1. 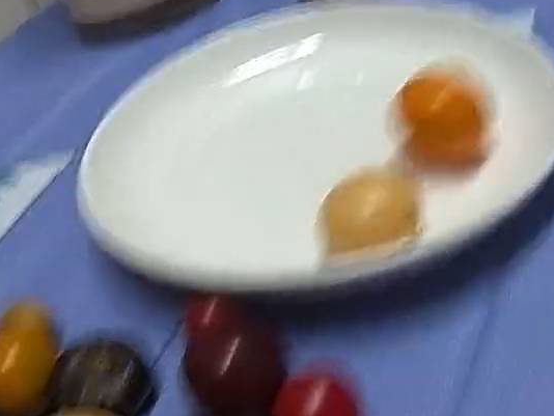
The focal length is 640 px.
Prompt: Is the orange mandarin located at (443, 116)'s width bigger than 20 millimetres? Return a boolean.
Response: True

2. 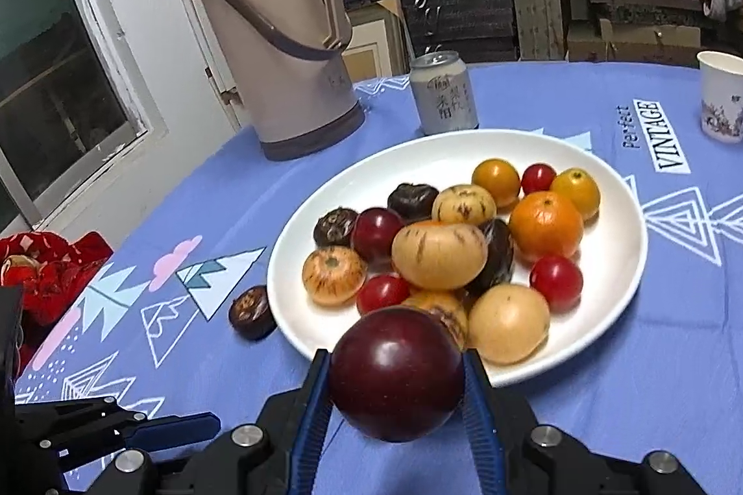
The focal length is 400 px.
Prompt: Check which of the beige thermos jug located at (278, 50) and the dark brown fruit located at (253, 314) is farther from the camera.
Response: The beige thermos jug.

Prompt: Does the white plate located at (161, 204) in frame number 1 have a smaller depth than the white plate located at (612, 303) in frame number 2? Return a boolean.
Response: False

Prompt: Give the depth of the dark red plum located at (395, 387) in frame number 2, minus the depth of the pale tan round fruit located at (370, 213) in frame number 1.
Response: -153 millimetres.

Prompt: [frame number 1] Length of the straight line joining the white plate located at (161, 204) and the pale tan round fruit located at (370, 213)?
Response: Approx. 131 millimetres.

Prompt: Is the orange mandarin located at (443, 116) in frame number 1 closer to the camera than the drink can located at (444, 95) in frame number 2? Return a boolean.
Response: True

